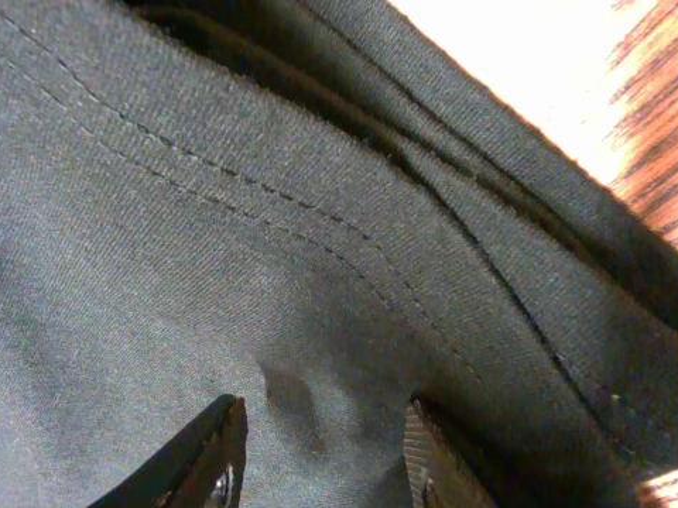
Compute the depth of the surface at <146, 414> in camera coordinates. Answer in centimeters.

approx. 12.5 centimeters

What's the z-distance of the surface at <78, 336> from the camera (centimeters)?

approx. 11.3 centimeters

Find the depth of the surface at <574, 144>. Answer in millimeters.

approx. 67 millimeters

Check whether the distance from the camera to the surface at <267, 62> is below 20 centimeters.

yes

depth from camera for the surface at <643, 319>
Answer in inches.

approx. 2.6 inches

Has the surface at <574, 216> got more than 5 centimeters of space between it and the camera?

yes

